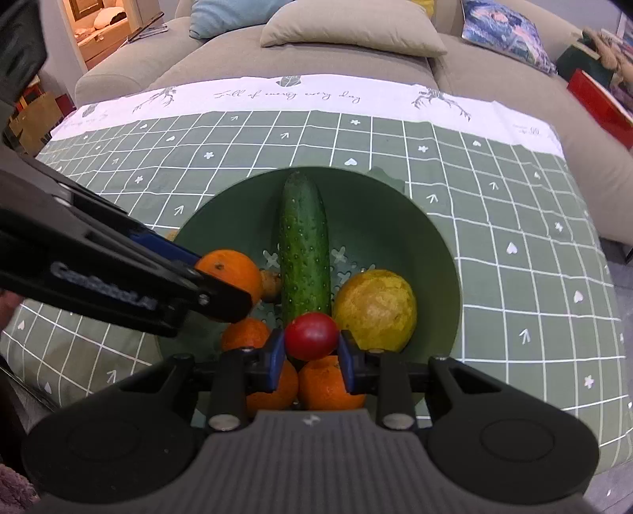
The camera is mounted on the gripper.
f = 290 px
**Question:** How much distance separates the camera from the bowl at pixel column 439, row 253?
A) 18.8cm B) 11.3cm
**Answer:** A)

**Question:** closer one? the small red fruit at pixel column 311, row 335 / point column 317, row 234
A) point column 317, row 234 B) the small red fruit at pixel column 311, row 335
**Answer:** B)

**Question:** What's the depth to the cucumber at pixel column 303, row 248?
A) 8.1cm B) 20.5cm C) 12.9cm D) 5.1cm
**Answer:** B)

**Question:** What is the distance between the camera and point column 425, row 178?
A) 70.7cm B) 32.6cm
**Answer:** B)

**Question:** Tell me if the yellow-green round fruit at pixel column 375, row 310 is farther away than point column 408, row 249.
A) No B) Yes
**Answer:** A)

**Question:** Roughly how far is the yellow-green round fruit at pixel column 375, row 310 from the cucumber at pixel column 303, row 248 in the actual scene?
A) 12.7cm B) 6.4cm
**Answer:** B)

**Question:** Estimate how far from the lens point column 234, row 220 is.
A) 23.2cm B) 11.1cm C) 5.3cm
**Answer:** A)

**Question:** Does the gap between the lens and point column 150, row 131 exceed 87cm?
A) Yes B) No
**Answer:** B)

